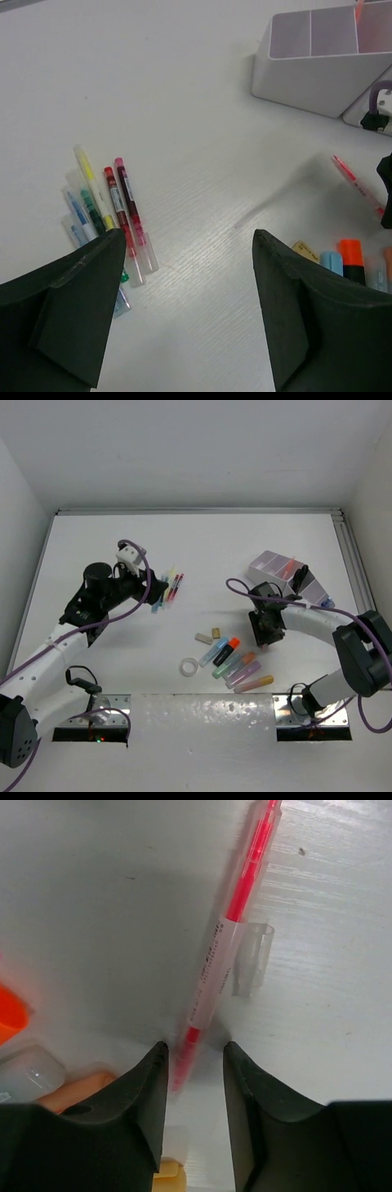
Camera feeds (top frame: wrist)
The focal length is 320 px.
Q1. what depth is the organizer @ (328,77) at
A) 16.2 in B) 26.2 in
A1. A

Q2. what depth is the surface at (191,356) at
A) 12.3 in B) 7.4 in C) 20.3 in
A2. A

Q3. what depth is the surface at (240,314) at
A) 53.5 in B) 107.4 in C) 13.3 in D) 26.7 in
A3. C

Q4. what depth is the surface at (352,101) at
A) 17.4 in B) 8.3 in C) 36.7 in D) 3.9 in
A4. A

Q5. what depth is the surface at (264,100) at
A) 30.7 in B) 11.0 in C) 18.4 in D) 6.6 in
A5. C

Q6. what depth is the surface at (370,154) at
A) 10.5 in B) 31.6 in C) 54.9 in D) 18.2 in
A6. D

